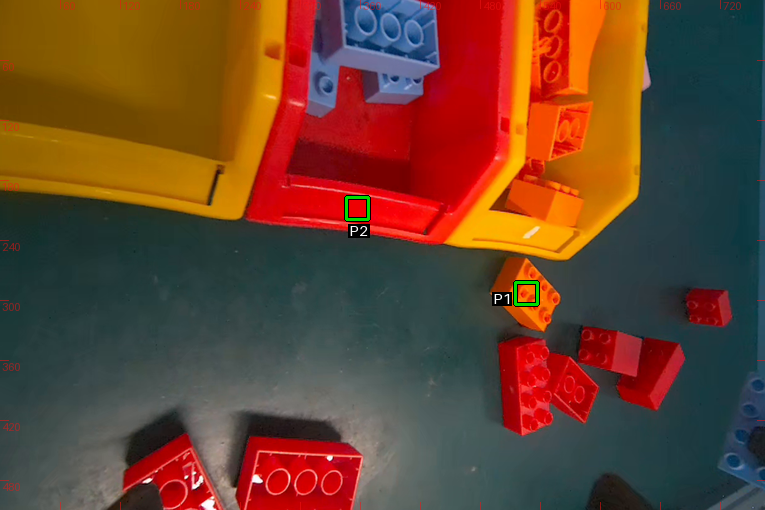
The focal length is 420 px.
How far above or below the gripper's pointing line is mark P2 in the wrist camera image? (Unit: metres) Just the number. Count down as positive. -0.007
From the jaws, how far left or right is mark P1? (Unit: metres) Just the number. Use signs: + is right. +0.117
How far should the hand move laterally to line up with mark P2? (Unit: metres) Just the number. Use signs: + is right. -0.004
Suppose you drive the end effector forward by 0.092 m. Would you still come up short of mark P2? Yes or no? yes
